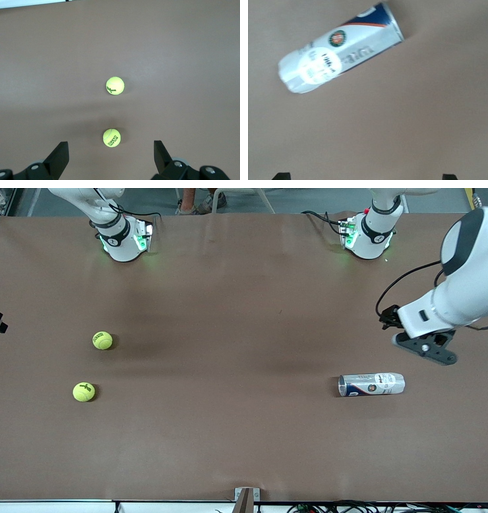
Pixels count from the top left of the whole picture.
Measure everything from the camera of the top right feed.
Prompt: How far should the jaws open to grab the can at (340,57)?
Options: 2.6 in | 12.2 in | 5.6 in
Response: 2.6 in

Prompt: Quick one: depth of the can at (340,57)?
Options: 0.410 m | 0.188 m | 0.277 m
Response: 0.410 m

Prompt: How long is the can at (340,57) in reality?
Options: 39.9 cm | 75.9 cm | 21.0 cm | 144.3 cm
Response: 21.0 cm

